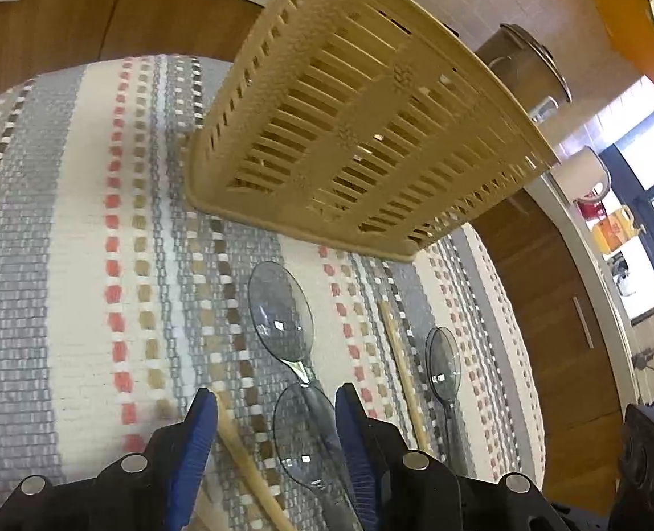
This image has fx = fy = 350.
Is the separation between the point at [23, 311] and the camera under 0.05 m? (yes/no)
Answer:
no
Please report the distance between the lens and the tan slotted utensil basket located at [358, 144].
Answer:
about 0.158 m
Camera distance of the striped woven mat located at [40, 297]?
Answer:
about 0.109 m
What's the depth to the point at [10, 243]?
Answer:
about 0.108 m
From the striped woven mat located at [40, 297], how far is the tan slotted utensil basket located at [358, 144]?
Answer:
about 0.157 m
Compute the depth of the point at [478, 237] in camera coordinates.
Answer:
about 0.402 m
